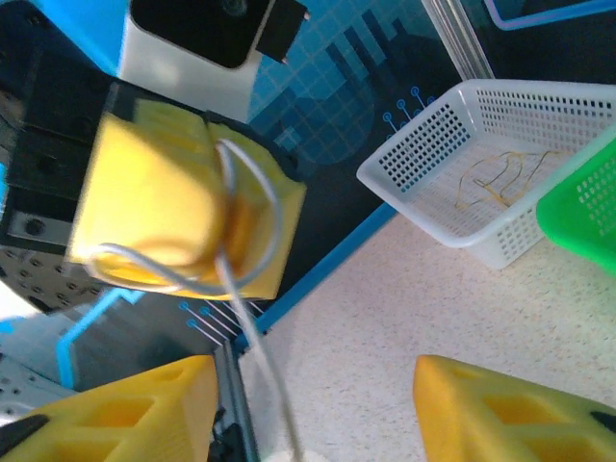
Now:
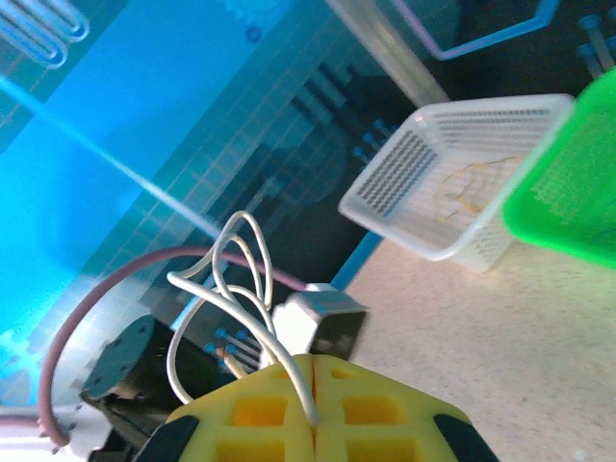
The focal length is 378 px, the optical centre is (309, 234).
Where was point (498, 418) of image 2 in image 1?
hidden
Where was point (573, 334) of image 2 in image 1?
[585, 353]
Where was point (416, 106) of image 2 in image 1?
[459, 78]
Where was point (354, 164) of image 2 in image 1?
[381, 130]
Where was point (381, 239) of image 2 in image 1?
[395, 214]
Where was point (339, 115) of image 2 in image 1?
[375, 73]
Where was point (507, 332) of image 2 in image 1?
[512, 336]
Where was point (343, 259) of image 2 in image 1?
[349, 228]
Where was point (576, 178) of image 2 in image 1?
out of view
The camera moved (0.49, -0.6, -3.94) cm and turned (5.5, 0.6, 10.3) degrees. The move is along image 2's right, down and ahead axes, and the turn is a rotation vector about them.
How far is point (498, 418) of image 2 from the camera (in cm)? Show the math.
Same point in image 1: hidden, so can't triangulate
Depth by eye: about 39.6 cm
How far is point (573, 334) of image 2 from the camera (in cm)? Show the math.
Same point in image 1: (585, 353)
Lens distortion: small
With the camera's turn undone = (585, 353) rotated by (-5.5, -0.6, -10.3) degrees = (607, 340)
Disparity in x = 607 - 573 = 34 px
Pixels from centre = 607 - 309 = 298 px
Depth = (focal length * move right - pixels from centre * move ahead) / disparity = (378 * 0.49 - 298 * (-3.94)) / 34 = (185.22 - (-1174.12)) / 34 = 1359.34 / 34 = 40.0 cm
